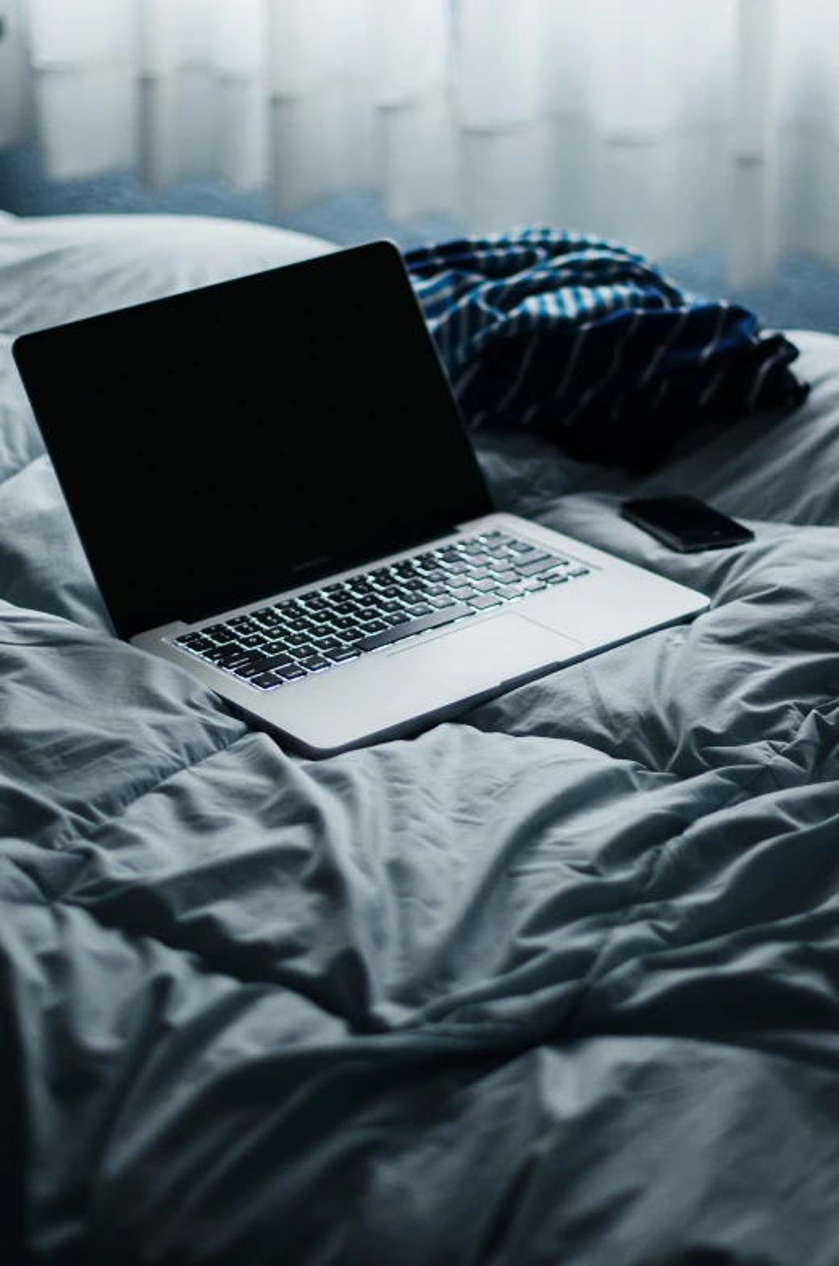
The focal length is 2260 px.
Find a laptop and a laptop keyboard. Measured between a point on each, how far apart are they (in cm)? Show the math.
Laptop: at (315, 508), depth ~ 149.3 cm
Laptop keyboard: at (378, 610), depth ~ 143.1 cm
Offset in the image plane ~ 8.0 cm
Depth offset = 149.3 - 143.1 = 6.2 cm
Distance = sqrt(offset in the image plane**2 + depth offset**2) = sqrt(8.0**2 + 6.2**2) = 10.1 cm
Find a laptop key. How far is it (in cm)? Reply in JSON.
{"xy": [415, 626], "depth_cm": 140.5}
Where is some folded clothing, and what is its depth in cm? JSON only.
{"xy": [592, 344], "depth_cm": 163.6}
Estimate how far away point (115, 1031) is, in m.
1.088
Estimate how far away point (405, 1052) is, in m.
1.067
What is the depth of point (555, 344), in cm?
164.0
